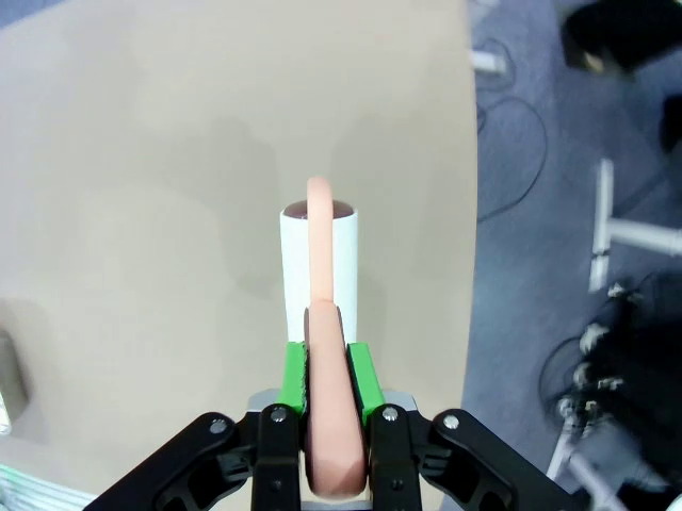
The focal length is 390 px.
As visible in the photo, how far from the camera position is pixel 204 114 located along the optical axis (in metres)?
0.31

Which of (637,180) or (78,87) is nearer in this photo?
(78,87)

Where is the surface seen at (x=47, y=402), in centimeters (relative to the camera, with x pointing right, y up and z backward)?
(-36.0, -17.2, -34.9)

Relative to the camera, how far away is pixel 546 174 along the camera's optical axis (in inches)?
44.11

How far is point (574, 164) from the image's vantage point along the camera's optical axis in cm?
112.1

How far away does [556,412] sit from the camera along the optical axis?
128.6 cm

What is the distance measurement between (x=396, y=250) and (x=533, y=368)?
1.17m

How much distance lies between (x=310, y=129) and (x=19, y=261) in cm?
34.8

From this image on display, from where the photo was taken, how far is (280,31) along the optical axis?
298 millimetres

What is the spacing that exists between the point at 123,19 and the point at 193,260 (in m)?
0.26

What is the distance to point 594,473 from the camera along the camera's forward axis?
3.792 feet

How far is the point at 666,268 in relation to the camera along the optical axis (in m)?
1.22

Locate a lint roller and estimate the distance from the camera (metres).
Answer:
(321, 267), 0.176 metres

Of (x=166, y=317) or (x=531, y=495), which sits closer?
(x=531, y=495)

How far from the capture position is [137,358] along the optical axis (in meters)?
0.35

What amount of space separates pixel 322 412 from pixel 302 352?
1.19 inches

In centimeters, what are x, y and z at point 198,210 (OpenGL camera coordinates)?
(-12.7, 4.6, -32.5)

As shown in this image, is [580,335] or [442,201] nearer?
[442,201]
